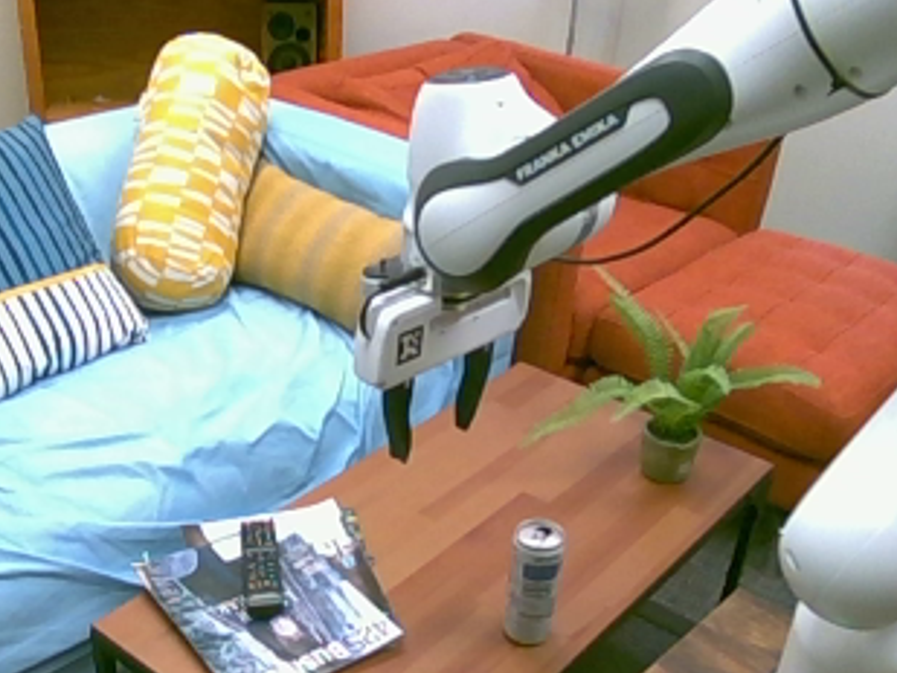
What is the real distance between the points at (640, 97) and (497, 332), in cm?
36.9
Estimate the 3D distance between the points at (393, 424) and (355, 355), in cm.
9.8
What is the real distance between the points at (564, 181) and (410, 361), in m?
0.27
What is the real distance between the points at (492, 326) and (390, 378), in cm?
13.2
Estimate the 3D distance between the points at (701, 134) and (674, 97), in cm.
2.9
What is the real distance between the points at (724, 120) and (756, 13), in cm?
6.3
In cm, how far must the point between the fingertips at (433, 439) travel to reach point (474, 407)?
5.1
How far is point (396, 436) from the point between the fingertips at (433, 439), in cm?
5.8
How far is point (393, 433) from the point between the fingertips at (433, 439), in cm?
5.9
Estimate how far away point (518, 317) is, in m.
1.09
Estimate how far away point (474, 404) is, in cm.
111.8
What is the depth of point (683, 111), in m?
0.71
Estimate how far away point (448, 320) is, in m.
1.02
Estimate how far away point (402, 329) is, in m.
0.98
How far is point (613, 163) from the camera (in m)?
0.75
